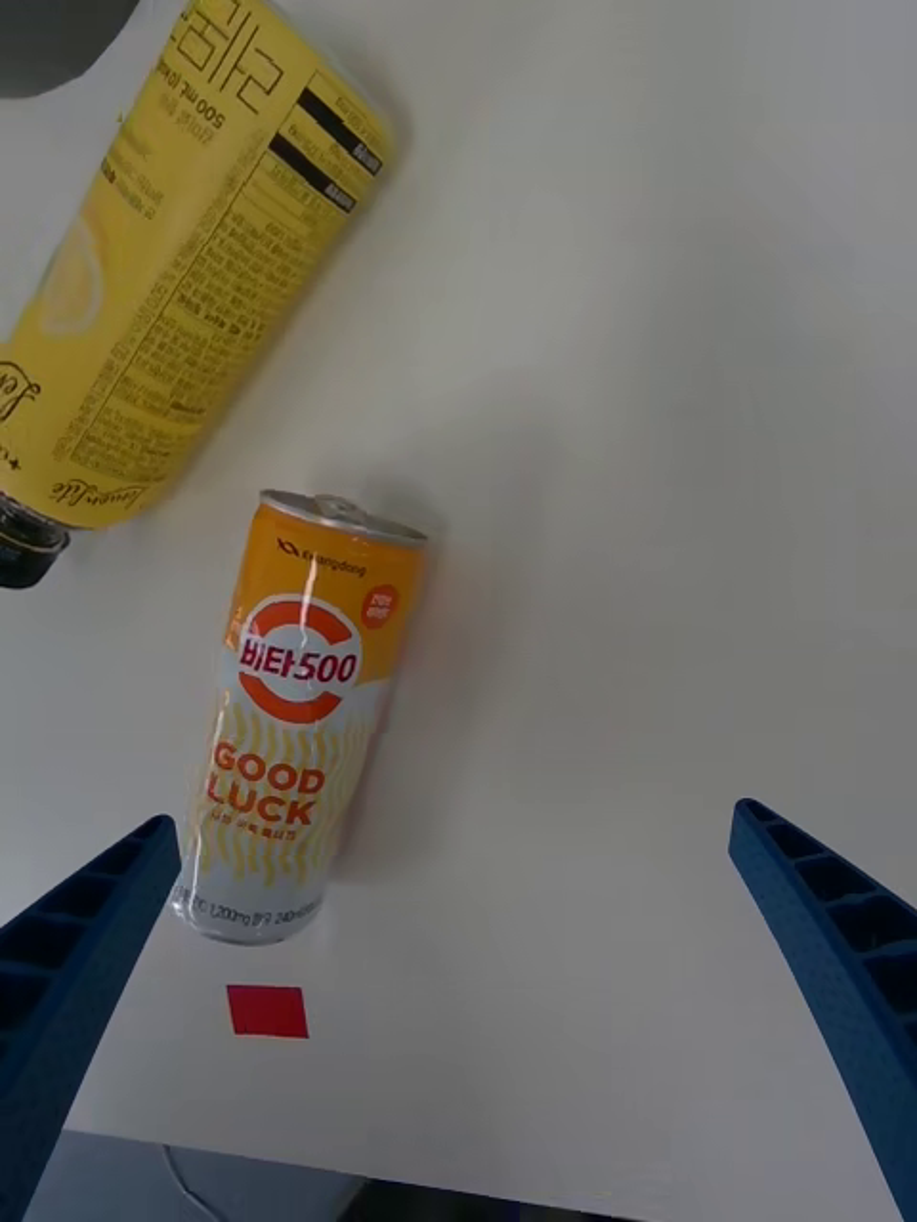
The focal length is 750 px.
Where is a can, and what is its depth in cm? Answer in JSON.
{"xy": [316, 625], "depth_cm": 20.2}
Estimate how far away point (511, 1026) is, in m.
0.24
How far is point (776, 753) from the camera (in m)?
0.20
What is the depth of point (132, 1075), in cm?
30.9
